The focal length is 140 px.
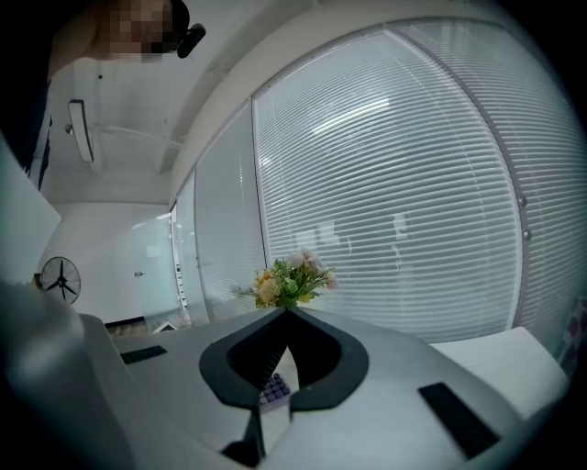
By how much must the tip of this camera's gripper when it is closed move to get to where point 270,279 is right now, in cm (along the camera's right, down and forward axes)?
(-5.9, 6.4, 25.8)

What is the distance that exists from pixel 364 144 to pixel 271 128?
1.625 feet

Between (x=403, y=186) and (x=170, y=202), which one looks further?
(x=170, y=202)

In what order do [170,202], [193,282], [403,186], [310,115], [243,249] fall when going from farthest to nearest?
1. [170,202]
2. [193,282]
3. [243,249]
4. [310,115]
5. [403,186]

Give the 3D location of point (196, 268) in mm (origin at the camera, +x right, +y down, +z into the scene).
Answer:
(-998, 326, 1226)

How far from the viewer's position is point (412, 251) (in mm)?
345

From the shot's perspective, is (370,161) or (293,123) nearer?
(370,161)

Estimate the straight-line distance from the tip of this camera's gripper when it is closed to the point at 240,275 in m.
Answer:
0.794

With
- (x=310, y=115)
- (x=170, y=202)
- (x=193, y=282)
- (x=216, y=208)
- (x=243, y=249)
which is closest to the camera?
(x=310, y=115)

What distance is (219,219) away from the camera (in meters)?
0.916

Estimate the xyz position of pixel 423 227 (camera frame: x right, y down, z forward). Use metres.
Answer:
(0.382, -0.028, 0.323)

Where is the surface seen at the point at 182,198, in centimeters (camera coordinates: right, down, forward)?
(-145.1, -48.9, 146.9)

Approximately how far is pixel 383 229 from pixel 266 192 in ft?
1.751

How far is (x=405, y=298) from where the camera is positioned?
1.160 feet

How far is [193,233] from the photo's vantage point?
1.215 meters

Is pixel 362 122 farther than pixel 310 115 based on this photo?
No

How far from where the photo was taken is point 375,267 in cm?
41.1

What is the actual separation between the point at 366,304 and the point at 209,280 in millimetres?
1199

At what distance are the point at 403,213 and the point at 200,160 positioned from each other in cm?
165.6

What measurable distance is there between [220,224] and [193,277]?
36.41 inches

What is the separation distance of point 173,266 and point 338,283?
2.988 m

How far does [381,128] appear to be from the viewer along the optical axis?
0.357 meters

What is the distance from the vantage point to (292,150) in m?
0.561

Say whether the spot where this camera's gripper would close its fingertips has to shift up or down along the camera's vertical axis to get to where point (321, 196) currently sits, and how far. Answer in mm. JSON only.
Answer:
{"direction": "up", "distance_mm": 202}

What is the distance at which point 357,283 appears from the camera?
0.446 meters

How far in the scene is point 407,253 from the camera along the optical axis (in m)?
0.353

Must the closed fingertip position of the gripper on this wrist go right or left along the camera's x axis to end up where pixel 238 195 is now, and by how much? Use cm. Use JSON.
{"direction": "left", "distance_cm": 32.6}
